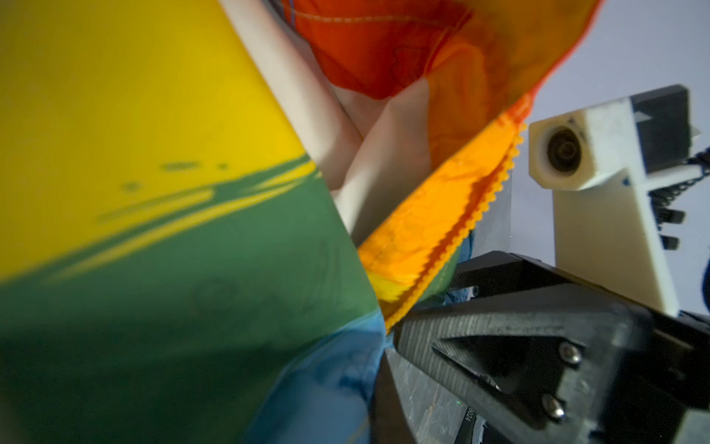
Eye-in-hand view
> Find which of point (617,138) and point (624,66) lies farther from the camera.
point (624,66)
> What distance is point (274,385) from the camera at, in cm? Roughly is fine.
7
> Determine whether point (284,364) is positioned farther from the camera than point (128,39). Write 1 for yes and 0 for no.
1
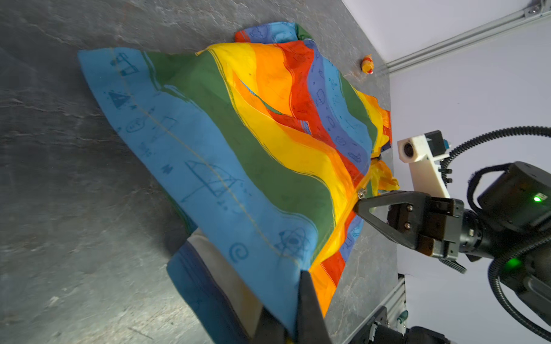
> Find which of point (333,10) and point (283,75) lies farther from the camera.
point (333,10)
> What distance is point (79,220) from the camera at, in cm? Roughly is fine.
15
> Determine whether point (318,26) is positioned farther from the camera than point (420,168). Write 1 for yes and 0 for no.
1
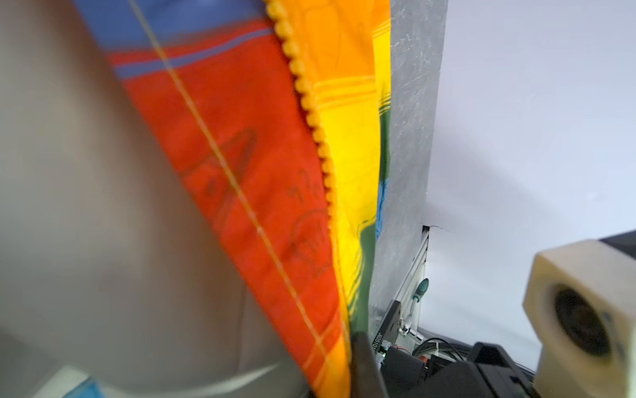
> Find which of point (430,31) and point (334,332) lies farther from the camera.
point (430,31)
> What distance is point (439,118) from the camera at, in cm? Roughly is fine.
49
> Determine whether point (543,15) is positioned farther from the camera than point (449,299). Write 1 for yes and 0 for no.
0
